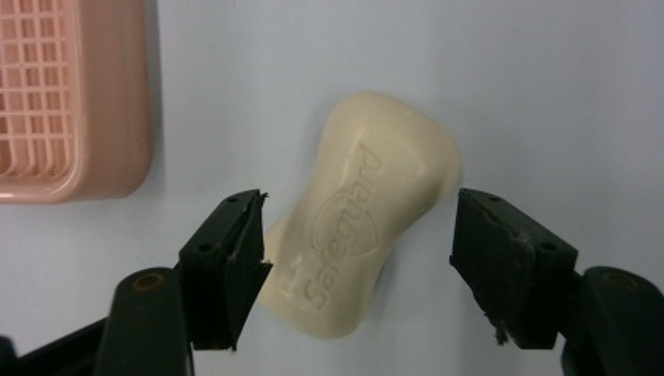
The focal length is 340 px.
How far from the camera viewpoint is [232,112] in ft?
0.489

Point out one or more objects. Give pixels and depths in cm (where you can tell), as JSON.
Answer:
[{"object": "cream soap bar", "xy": [364, 218], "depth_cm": 11.9}, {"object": "pink basket", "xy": [69, 101]}]

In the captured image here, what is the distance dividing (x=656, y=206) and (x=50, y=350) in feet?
0.626

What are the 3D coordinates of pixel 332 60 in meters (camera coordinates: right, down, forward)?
(0.000, -0.053, 0.141)

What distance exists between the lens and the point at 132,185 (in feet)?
0.502

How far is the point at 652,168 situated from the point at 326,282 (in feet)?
0.435

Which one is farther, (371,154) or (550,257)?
(371,154)

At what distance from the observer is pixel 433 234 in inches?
5.63

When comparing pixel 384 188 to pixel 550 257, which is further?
pixel 384 188

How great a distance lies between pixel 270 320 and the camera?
0.156 metres

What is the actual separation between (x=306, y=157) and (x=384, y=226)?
4.8 cm

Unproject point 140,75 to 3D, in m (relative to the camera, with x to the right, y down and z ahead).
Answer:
(-0.084, -0.049, 0.148)

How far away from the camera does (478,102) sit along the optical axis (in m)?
0.136

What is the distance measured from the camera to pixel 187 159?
15.4 cm

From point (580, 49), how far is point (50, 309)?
0.877ft

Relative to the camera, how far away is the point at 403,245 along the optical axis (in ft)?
0.476

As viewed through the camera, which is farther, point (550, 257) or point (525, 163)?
point (525, 163)

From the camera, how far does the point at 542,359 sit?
0.142m
